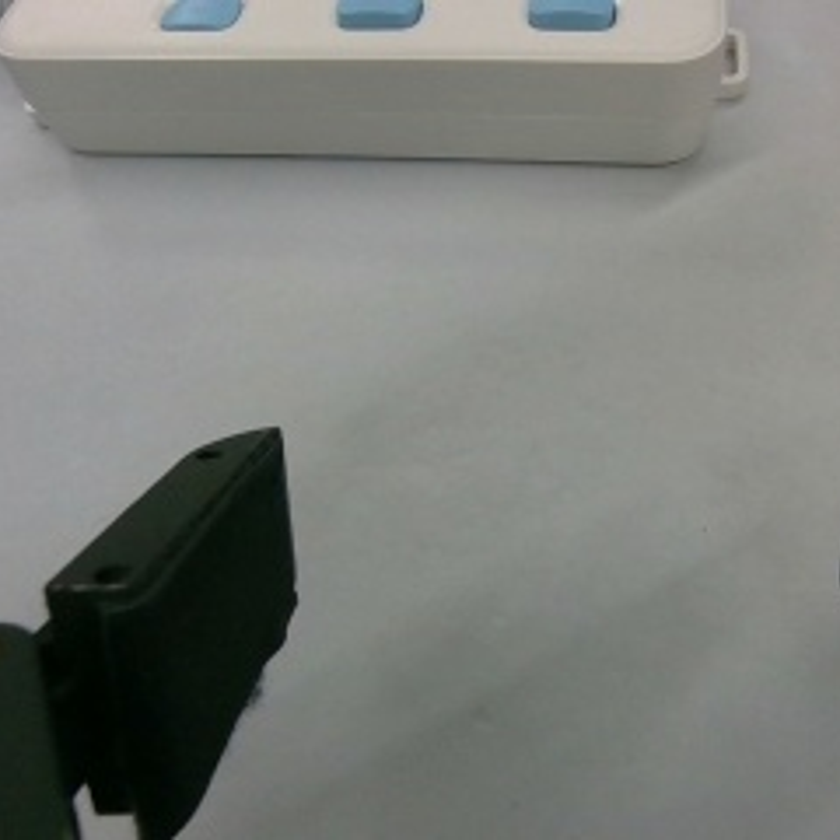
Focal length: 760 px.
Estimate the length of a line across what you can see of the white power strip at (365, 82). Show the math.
Real size ≈ 17.2 cm
Edges: (19, 82), (743, 82)
Size in the image = 743 - 19 = 724 px
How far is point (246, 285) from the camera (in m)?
0.171
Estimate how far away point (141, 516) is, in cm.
7.5
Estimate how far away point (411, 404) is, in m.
0.153
